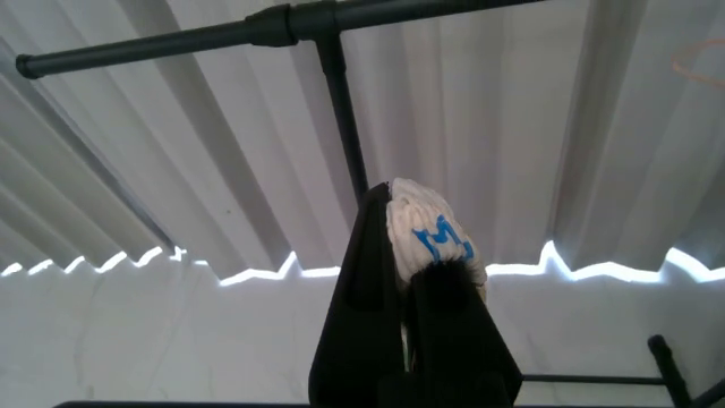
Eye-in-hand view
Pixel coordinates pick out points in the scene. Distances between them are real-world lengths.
| distance the point at 596,73 to the point at 87,340 | 1.936 m. |
| distance the point at 471,202 to the point at 125,194 | 1.275 m. |
| distance the point at 551,43 to the point at 536,228 | 0.601 m. |
| the point at 536,228-to-point at 125,194 depth gap | 0.231 m. |
| nearest to cam (the point at 471,202|the point at 596,73) | The point at 596,73. |
